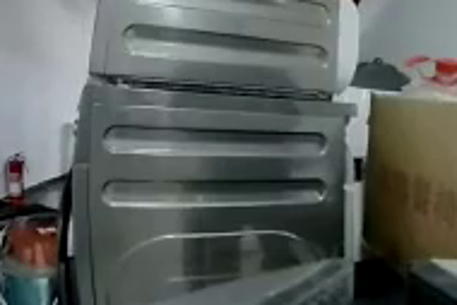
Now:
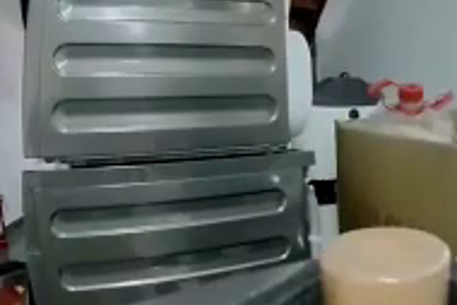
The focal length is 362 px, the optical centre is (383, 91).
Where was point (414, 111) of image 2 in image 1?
[449, 83]
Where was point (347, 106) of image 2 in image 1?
[379, 89]
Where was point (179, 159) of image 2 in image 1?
[232, 93]
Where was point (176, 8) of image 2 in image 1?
out of view
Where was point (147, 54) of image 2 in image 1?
out of view
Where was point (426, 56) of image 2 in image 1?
out of view
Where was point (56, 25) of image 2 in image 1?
out of view
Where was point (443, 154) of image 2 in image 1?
out of view
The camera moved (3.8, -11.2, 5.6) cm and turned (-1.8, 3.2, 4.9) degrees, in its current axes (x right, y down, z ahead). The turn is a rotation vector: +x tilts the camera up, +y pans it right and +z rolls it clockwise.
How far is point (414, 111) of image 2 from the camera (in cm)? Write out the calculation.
Same point in image 1: (449, 83)
Lens distortion: small
With the camera's turn undone = (449, 83) rotated by (1.8, -3.2, -4.9) degrees = (427, 67)
Shift in y = 67 - 111 = -44 px
Pixels from centre = 67 - 91 = -24 px
Depth = (focal length × move down - pixels from centre × move ahead) / shift = (362 × (-11.2) - (-24) × 5.6) / (-44) = (-4054.4 - (-134.4)) / (-44) = -3920 / (-44) = 89.1 cm
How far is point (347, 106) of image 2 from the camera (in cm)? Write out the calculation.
Same point in image 1: (379, 89)
Lens distortion: small
With the camera's turn undone = (379, 89) rotated by (1.8, -3.2, -4.9) degrees = (358, 79)
Shift in y = 79 - 106 = -27 px
Pixels from centre = 79 - 91 = -12 px
Depth = (focal length × move down - pixels from centre × move ahead) / shift = (362 × (-11.2) - (-12) × 5.6) / (-27) = (-4054.4 - (-67.2)) / (-27) = -3987.2 / (-27) = 147.7 cm
